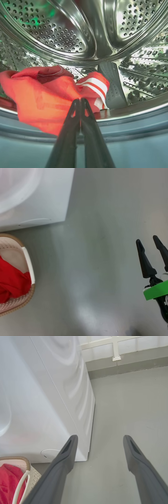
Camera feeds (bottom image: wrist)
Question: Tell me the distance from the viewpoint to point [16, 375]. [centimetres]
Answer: 20.7 centimetres

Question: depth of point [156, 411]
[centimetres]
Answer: 50.5 centimetres

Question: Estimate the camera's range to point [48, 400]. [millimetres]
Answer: 243 millimetres

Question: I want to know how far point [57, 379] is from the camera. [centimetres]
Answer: 28.2 centimetres

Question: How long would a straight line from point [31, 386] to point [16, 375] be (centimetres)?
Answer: 2.9 centimetres

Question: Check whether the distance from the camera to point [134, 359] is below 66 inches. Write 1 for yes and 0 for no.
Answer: 1

